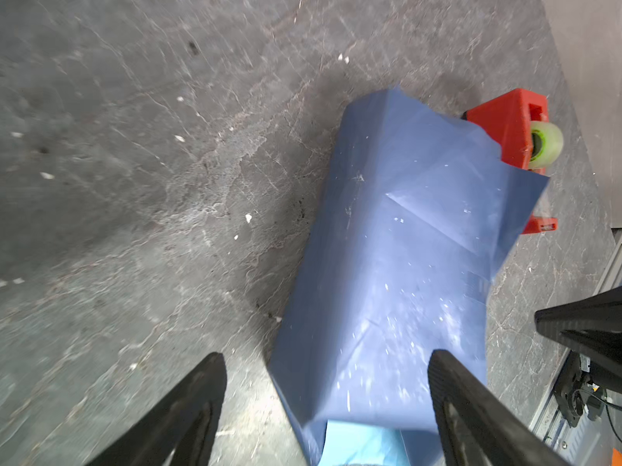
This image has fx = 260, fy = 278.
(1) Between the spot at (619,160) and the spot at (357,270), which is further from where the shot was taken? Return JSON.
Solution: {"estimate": "spot at (619,160)"}
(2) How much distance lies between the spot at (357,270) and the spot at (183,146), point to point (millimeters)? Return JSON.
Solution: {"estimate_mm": 146}
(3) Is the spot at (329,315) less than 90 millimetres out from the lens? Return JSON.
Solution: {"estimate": false}
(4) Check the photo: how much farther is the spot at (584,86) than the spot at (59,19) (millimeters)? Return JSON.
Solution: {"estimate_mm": 283}
